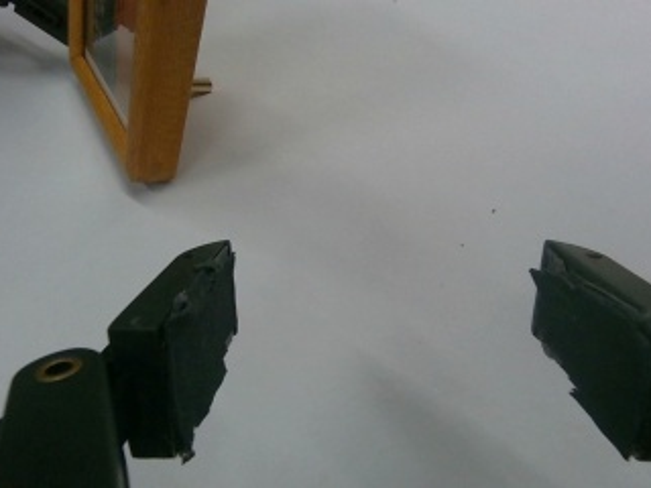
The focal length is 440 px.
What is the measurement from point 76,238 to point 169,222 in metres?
0.04

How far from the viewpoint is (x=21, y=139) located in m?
0.24

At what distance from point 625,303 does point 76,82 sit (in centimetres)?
30.1

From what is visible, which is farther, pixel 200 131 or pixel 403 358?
pixel 200 131

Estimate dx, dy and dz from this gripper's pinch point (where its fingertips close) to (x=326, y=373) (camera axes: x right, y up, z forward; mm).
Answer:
(-14, -38, 42)

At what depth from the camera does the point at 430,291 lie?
170mm

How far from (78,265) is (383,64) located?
0.656 feet

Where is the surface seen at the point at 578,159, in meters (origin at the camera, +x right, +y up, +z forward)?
(0.124, 0.041, 0.210)

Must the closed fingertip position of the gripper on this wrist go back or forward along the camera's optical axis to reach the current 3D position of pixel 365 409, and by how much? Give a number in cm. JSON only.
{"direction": "forward", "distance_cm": 3.4}

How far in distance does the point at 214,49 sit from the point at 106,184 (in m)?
0.12

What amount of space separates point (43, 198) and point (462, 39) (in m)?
0.26

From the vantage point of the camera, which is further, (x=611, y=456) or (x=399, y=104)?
(x=399, y=104)

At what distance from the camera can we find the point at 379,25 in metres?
0.30

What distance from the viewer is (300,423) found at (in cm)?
14.4

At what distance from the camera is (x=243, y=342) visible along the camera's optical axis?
0.532ft

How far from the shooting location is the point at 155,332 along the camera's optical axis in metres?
0.07

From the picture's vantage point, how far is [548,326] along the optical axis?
8.8 cm

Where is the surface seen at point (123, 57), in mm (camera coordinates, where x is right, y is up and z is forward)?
(-91, 84, 202)

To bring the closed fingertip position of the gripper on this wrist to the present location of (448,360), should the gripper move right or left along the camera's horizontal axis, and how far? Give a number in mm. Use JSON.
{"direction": "right", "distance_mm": 29}

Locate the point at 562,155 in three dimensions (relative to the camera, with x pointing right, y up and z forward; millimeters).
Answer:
(117, 44, 213)

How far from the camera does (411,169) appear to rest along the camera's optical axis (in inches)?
8.30

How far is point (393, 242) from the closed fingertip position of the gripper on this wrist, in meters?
0.07

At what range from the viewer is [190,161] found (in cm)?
22.2

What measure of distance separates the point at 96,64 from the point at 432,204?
0.19 meters

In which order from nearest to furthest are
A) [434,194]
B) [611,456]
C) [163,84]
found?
1. [611,456]
2. [163,84]
3. [434,194]

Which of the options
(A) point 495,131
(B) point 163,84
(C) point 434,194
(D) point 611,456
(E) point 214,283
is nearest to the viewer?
(E) point 214,283

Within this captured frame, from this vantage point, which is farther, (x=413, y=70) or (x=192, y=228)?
(x=413, y=70)
